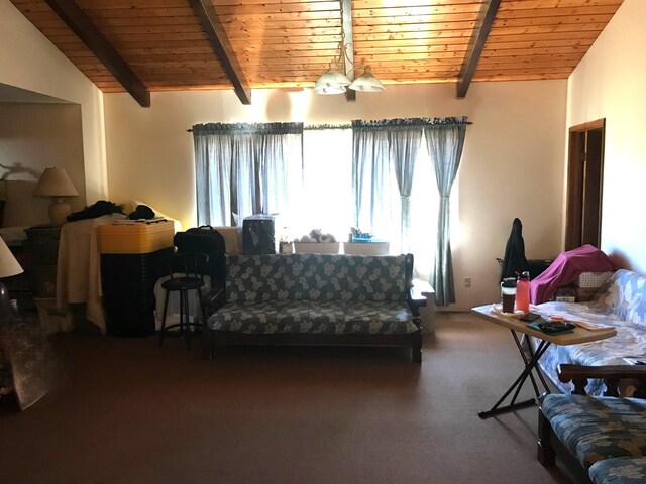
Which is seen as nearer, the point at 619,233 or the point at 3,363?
the point at 3,363

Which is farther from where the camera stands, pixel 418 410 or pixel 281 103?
pixel 281 103

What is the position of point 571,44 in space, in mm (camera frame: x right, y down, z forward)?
(2329, -1847, 4848)

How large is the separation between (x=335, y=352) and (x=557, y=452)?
219 cm

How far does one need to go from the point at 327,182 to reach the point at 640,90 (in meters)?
3.00

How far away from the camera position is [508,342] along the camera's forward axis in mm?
4617

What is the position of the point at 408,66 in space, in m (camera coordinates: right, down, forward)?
(0.86, -1.78, 5.25)

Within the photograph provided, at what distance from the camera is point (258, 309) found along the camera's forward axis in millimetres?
4410

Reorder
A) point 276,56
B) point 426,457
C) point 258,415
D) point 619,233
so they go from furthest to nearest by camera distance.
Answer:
point 276,56 > point 619,233 > point 258,415 > point 426,457

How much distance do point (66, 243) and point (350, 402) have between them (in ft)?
10.8

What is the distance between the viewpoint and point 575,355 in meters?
3.27

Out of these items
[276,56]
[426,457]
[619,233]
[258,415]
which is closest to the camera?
[426,457]

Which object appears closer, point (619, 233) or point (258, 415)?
point (258, 415)

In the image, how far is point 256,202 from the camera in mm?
5719

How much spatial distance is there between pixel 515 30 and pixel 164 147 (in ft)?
12.5

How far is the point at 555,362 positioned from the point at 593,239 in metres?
2.26

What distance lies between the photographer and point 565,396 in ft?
8.39

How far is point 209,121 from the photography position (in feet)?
18.9

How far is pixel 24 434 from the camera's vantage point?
307 cm

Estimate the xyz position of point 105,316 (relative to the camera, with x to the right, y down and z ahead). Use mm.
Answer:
(-2111, 720, 5027)

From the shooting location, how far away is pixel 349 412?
3.26m

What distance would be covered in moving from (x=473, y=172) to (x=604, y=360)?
291cm

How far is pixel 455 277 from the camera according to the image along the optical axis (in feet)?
18.6
